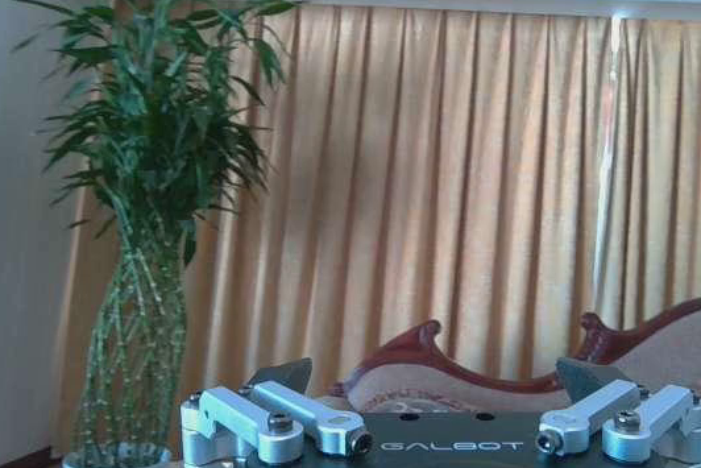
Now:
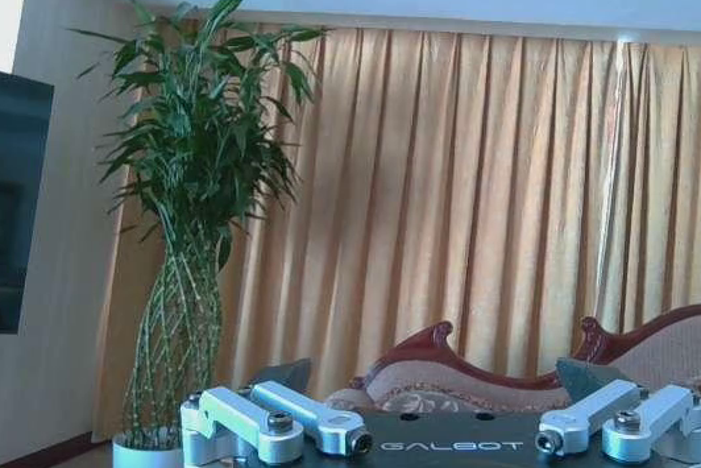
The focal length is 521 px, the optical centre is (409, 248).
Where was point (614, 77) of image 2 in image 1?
[610, 55]
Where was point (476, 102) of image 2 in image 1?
[463, 84]
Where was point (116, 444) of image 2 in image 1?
[66, 465]
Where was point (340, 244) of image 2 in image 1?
[319, 239]
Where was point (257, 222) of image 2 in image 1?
[229, 215]
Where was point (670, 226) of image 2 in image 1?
[671, 214]
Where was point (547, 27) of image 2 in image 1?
out of view
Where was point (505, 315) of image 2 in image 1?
[497, 312]
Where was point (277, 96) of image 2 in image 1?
[247, 78]
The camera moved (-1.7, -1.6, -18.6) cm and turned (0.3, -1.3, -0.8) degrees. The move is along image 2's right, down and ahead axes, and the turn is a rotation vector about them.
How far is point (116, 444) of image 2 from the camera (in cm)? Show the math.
In image 1: (66, 465)
Lens distortion: small
With the camera's turn undone = (66, 465) rotated by (-0.3, 1.3, 0.8) degrees = (79, 460)
Disparity in x = 79 − 116 = -37 px
Pixels from centre = 79 − 409 = -330 px
Depth = (focal length × move right − pixels from centre × move ahead) / disparity = (521 × (-1.7) − (-330) × (-18.6)) / (-37) = (-885.7 − 6138) / (-37) = -7023.7 / (-37) = 189.8 cm
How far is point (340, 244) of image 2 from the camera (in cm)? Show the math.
In image 1: (319, 239)
Lens distortion: small
With the camera's turn undone = (319, 239) rotated by (-0.3, 1.3, 0.8) degrees = (331, 241)
Disparity in x = 331 − 340 = -9 px, too small to triangulate
Depth ≈ 268.3 cm
